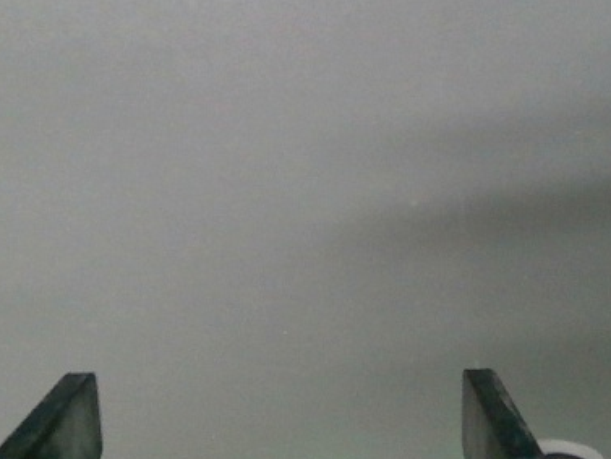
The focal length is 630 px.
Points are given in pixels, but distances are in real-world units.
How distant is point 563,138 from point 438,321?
0.210m

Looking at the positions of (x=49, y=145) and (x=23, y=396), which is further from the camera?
(x=23, y=396)

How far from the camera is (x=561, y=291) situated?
1.963ft

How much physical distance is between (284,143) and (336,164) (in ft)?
0.166

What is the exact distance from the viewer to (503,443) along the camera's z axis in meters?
0.120

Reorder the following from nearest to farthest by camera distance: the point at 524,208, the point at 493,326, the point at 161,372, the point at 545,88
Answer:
1. the point at 545,88
2. the point at 524,208
3. the point at 493,326
4. the point at 161,372

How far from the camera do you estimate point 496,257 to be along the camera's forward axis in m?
0.590

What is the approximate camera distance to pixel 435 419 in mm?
661

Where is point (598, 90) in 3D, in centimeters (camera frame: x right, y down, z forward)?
(25.4, -12.0, 52.6)

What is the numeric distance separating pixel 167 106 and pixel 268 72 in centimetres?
9.6

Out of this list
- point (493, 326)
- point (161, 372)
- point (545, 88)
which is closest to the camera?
point (545, 88)

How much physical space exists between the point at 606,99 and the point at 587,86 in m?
0.021

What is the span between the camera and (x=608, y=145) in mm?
543

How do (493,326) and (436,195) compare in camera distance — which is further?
(493,326)

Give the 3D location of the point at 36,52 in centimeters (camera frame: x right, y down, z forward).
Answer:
(-23.8, -15.7, 54.9)

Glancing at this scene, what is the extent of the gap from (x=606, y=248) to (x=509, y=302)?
0.337 feet

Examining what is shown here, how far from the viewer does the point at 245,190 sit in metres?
0.583

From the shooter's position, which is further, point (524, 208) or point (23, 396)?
point (23, 396)

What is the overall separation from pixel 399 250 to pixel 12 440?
19.39 inches

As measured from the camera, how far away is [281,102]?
0.550 m

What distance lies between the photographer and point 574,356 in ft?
2.043

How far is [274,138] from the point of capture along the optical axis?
563mm

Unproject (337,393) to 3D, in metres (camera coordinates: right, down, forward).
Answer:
(0.034, 0.166, 0.658)
